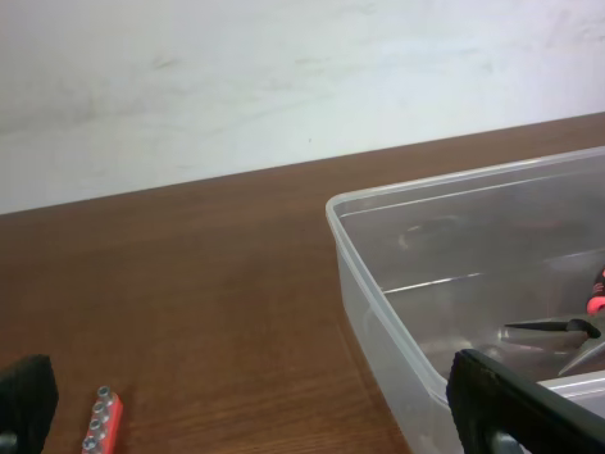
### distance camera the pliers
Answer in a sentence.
That's 28.2 centimeters.

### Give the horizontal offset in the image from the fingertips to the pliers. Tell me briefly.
23.1 centimeters right, roughly.

